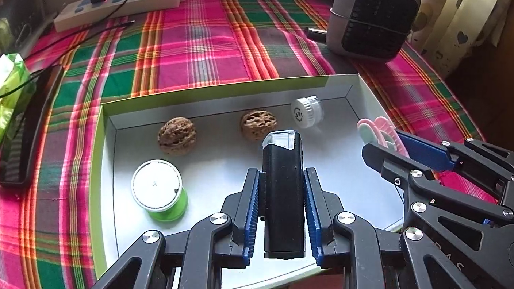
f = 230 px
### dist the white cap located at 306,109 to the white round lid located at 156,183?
Around 12.7 centimetres, point to point.

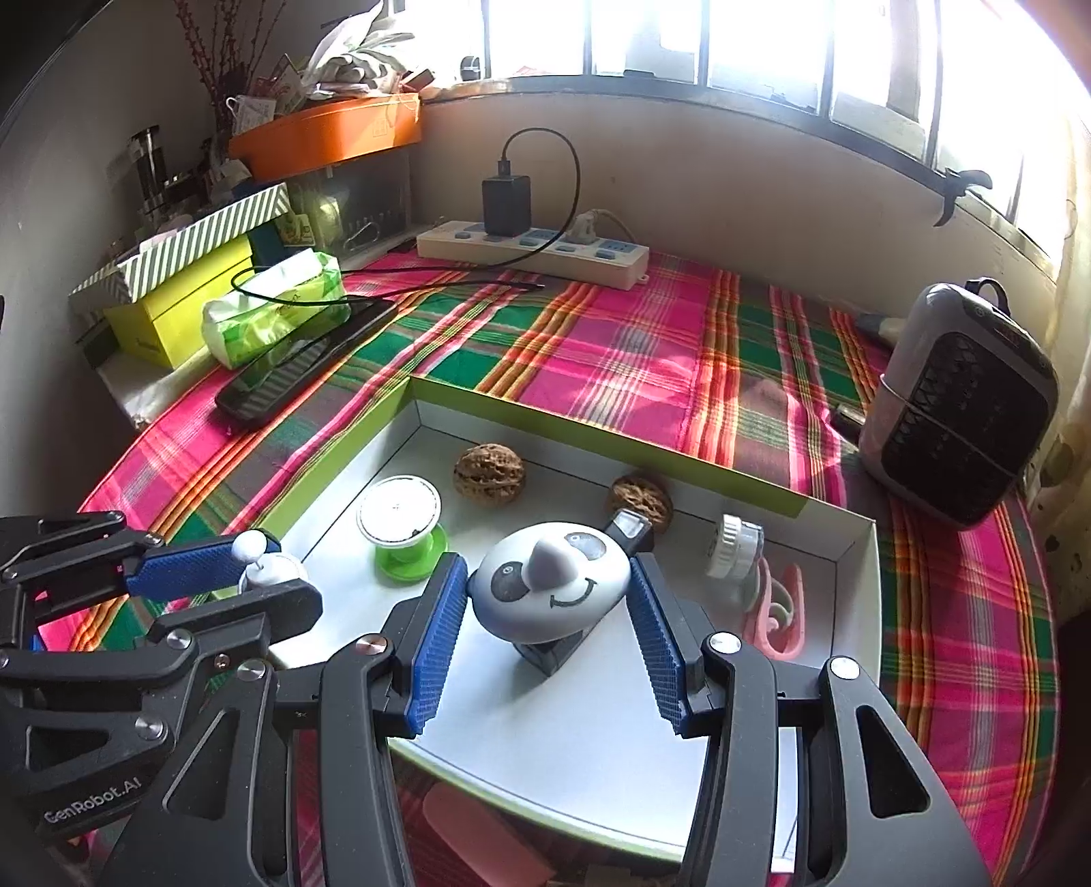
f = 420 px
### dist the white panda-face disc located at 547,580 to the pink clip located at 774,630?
Around 10.0 centimetres, point to point.

